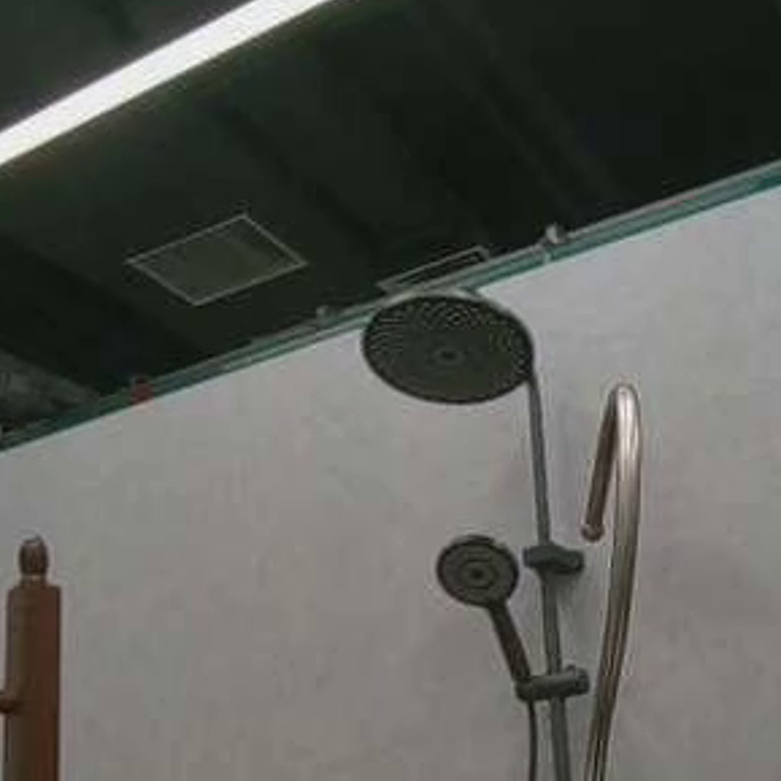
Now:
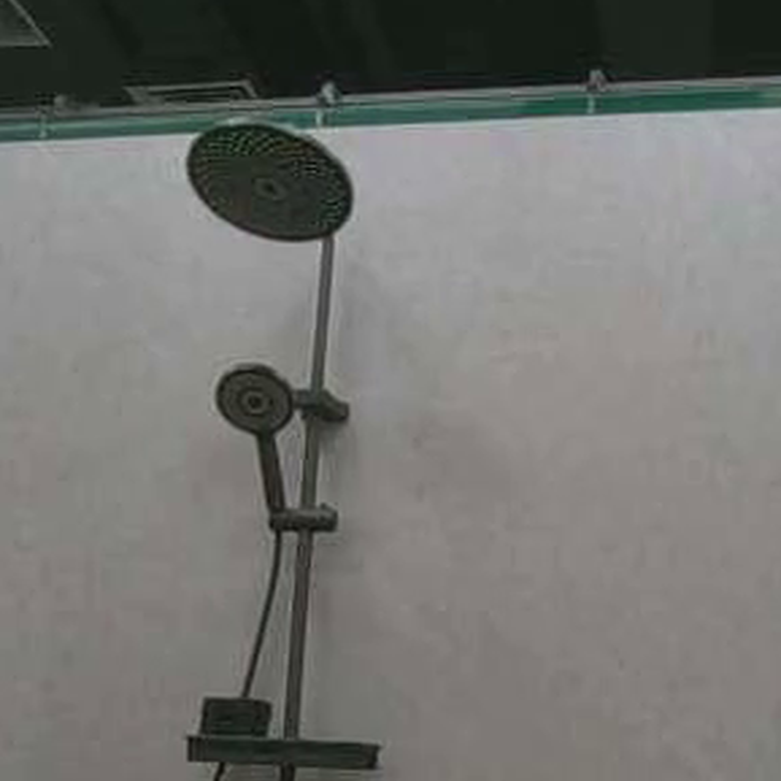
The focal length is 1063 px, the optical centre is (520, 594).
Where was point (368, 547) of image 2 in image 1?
[628, 702]
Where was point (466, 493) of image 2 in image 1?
[723, 624]
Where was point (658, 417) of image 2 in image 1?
out of view
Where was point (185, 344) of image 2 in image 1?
[415, 523]
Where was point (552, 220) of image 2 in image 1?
[765, 305]
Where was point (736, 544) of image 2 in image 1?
out of view
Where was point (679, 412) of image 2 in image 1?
out of view
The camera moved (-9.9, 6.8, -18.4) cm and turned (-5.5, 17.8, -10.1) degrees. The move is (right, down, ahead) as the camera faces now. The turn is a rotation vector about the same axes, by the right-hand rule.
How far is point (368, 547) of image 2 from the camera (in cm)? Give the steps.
In image 1: (628, 702)
Lens distortion: small
Corrected for the turn = (628, 702) rotated by (5.5, -17.8, 10.1) degrees = (284, 588)
Disparity in x = 284 - 368 = -84 px
Pixels from centre = 284 - 520 = -236 px
Depth = (focal length * move right - pixels from centre * move ahead) / disparity = (1063 * (-9.9) - (-236) * (-18.4)) / (-84) = (-10523.7 - 4342.4) / (-84) = -14866.1 / (-84) = 177.0 cm
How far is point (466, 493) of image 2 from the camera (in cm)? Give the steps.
In image 1: (723, 624)
Lens distortion: small
Corrected for the turn = (723, 624) rotated by (5.5, -17.8, 10.1) degrees = (392, 527)
Disparity in x = 392 - 466 = -74 px
Pixels from centre = 392 - 520 = -128 px
Depth = (focal length * move right - pixels from centre * move ahead) / disparity = (1063 * (-9.9) - (-128) * (-18.4)) / (-74) = (-10523.7 - 2355.2) / (-74) = -12878.9 / (-74) = 174.0 cm
